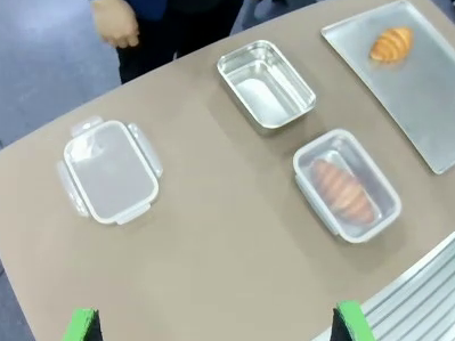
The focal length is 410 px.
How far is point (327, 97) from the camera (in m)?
0.809
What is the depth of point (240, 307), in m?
0.668
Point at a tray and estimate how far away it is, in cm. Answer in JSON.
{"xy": [447, 112], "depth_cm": 81.2}
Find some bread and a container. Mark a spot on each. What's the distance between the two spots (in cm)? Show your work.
Bread: pixel (393, 43), depth ~ 81.6 cm
Container: pixel (271, 95), depth ~ 80.3 cm
Gap across the image ~ 31.4 cm
Depth gap = 81.6 - 80.3 = 1.3 cm
Total distance = sqrt(gap across the image**2 + depth gap**2) = sqrt(31.4**2 + 1.3**2) = 31.4 cm
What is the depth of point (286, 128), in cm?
78.2
